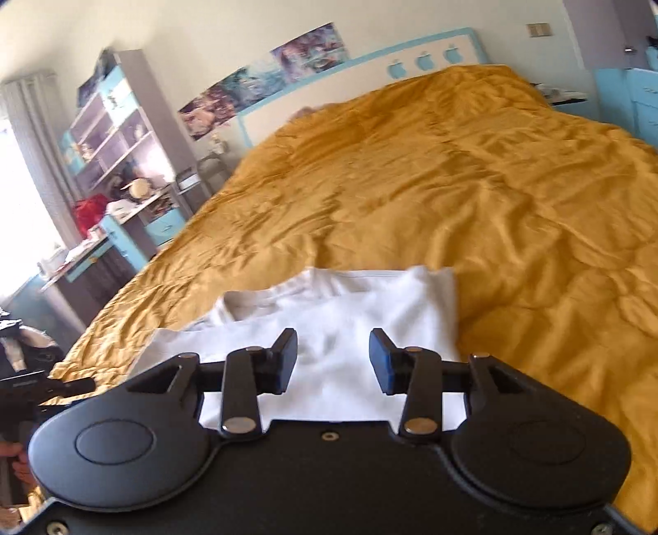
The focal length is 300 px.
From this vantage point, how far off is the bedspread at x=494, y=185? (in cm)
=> That's 44.8 cm.
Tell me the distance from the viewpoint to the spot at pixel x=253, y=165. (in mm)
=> It's roughly 1456 mm from the lens.
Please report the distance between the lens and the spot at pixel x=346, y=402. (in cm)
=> It's about 24.6 cm away.
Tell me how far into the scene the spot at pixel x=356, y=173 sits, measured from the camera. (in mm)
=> Roughly 924 mm from the viewpoint.
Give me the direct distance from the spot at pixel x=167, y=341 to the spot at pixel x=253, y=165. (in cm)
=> About 118.3 cm.
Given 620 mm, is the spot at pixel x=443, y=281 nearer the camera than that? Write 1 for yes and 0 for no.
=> 1
